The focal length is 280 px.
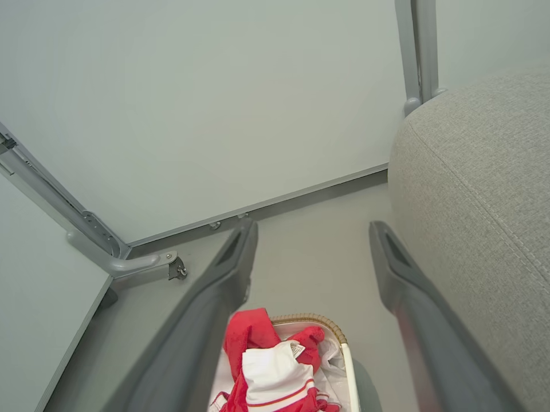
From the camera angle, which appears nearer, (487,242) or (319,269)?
(487,242)

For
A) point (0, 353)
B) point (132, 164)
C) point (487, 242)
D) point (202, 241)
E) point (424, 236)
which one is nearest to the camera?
point (487, 242)

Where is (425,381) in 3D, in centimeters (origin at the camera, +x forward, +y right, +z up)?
(5.6, 3.3, -3.9)

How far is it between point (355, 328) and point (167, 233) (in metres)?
0.71

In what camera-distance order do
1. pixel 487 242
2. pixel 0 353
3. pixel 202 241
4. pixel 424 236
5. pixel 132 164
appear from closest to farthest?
1. pixel 487 242
2. pixel 424 236
3. pixel 0 353
4. pixel 132 164
5. pixel 202 241

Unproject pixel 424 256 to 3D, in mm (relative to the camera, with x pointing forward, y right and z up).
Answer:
(347, 196, -66)

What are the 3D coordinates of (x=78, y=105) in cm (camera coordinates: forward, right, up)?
(74.5, -48.2, 24.8)

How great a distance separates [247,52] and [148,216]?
58.7cm

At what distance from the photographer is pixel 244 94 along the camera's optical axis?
705 mm

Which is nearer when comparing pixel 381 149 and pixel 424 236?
pixel 424 236

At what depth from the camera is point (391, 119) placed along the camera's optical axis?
2.332ft

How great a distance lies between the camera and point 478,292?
225mm

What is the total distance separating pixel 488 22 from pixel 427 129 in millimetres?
437

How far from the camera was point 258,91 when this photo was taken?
0.70 metres

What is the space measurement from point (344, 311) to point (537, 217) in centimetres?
45.3

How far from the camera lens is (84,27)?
641mm

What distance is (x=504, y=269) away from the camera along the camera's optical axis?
203 mm

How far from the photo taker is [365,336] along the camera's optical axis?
1.726 ft

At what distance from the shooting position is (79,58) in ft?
2.23

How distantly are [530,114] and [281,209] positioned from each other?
756 millimetres

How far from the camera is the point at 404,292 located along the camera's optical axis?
0.233 ft

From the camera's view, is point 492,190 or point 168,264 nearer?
point 492,190
